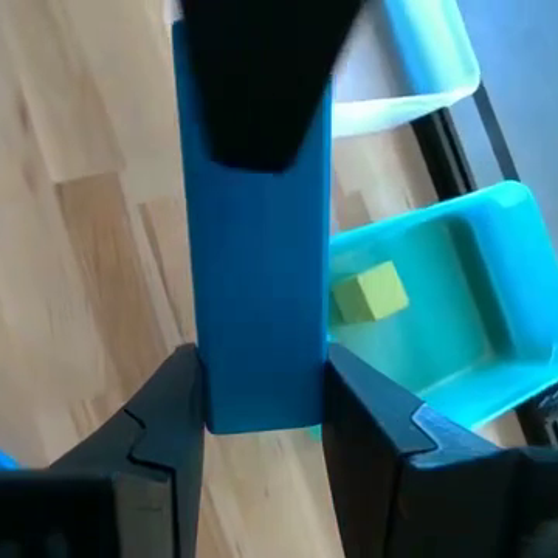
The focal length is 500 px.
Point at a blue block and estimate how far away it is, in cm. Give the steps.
Pixel: (258, 211)
Opposite edges: (189, 229), (327, 217)
Size in pixels = sqrt((327 - 189)^2 + (229 - 217)^2) = 139 px
True size: about 2.3 cm
Depth = focal length * true size / size in pixels = 500 * 2.3 / 139 = 8.3 cm
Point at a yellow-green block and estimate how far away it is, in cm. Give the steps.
Pixel: (369, 295)
Opposite edges: (339, 309), (400, 283)
Size in pixels = sqrt((400 - 339)^2 + (309 - 283)^2) = 66 px
True size: about 4.2 cm
Depth = focal length * true size / size in pixels = 500 * 4.2 / 66 = 31.8 cm
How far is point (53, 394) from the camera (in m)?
0.267
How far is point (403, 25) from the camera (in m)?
0.373
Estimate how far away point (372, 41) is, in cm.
39.1
